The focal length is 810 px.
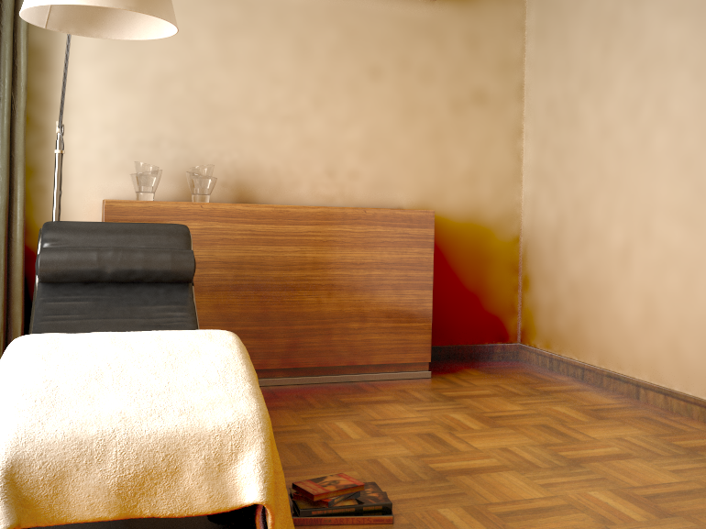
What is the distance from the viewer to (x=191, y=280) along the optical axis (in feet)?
10.6

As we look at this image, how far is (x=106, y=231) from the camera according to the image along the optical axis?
3289 millimetres

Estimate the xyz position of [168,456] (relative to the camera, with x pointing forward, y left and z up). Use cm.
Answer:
(189, 41, -42)

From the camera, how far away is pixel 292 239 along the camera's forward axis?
4.10 metres

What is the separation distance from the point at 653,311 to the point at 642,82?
3.67ft

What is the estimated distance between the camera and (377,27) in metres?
4.63

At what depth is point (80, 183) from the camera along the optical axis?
4.19 m

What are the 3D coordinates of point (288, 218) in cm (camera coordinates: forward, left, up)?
(409, 32, 23)

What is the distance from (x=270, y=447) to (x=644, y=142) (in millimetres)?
2702

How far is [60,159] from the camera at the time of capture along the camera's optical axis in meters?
3.49

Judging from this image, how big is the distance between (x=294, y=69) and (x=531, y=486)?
107 inches

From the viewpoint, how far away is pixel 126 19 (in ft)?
8.65

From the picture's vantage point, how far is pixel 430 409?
145 inches

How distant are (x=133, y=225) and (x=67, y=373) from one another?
1404 millimetres

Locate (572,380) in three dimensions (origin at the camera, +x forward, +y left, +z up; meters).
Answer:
(4.41, -1.19, -0.62)

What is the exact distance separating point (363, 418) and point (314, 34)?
2.21 metres

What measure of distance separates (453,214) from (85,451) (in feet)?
10.9

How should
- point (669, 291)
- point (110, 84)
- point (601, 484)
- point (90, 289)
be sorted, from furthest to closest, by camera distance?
point (110, 84), point (669, 291), point (90, 289), point (601, 484)

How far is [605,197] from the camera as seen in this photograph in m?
4.18

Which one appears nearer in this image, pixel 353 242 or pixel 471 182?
pixel 353 242

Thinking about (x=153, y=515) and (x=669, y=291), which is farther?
(x=669, y=291)

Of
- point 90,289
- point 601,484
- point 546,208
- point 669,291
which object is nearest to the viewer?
point 601,484
